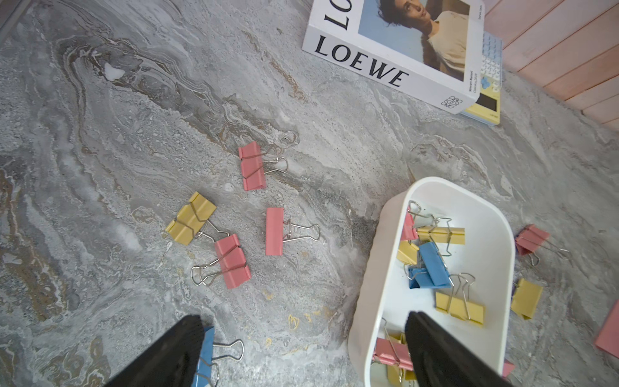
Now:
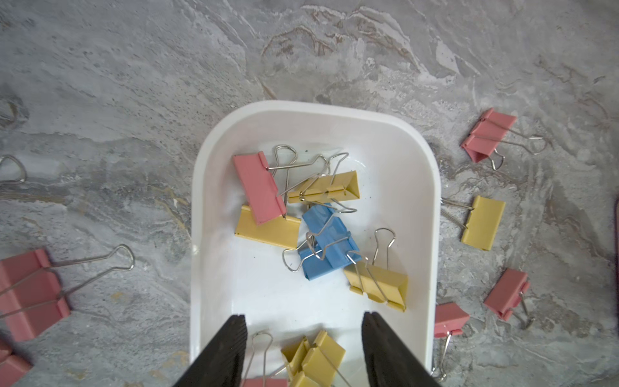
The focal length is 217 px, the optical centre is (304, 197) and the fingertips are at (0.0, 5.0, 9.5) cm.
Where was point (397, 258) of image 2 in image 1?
[475, 294]
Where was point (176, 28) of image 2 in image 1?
[374, 126]
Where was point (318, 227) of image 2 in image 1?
[431, 256]
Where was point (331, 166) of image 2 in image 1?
[441, 223]
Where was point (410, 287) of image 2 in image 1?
[486, 313]
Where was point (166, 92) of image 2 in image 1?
[361, 153]
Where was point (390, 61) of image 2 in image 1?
[475, 176]
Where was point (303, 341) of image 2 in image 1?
[403, 333]
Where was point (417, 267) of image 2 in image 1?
[496, 298]
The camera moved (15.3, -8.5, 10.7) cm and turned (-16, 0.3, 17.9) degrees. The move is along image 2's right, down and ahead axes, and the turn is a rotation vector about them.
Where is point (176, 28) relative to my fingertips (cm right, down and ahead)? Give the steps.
In image 1: (374, 126)
Lens distortion: small
Without the rotation = (374, 126) rotated by (16, -0.3, -17.9) degrees = (344, 29)
Shift in x = 344 − 176 = 168 px
Pixels from centre = 344 − 304 = 40 px
Depth = (focal length × move right − pixels from centre × move ahead) ÷ shift = (217 × 15.3 − 40 × 10.7) ÷ 168 = (3320.1 − 428) ÷ 168 = 2892.1 ÷ 168 = 17.2 cm
Right of the camera ≈ -10.1 cm
Down from the camera ≈ -12.6 cm
From the fingertips = (right, down, depth) − fingertips = (-10.1, -12.6, 17.2) − (0.0, 5.0, 9.5) = (-10.1, -17.6, 7.7) cm
Between the fingers? no
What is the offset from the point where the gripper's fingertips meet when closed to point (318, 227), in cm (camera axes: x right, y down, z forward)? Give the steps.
In image 1: (431, 256)
Lens distortion: small
Without the rotation = (431, 256) rotated by (16, -0.3, -17.9) degrees = (431, 154)
Shift in x = 431 − 318 = 113 px
Pixels from centre = 431 − 304 = 127 px
Depth = (focal length × move right − pixels from centre × move ahead) ÷ shift = (217 × 15.3 − 127 × 10.7) ÷ 113 = (3320.1 − 1358.9) ÷ 113 = 1961.2 ÷ 113 = 17.4 cm
Right of the camera ≈ 1.2 cm
Down from the camera ≈ 2.2 cm
From the fingertips = (right, down, depth) − fingertips = (1.2, 2.2, 17.4) − (0.0, 5.0, 9.5) = (1.2, -2.8, 7.9) cm
Between the fingers? no
